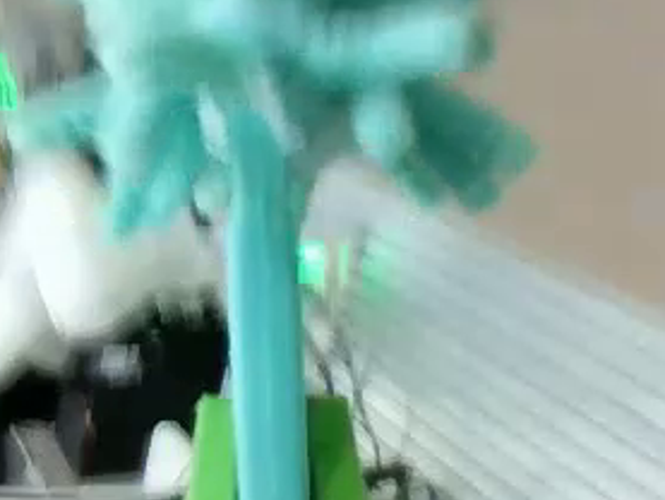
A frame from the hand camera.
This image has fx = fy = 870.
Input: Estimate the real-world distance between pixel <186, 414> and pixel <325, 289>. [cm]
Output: approximately 159 cm
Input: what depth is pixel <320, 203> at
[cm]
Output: approximately 119 cm
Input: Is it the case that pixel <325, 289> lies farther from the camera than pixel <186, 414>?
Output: no
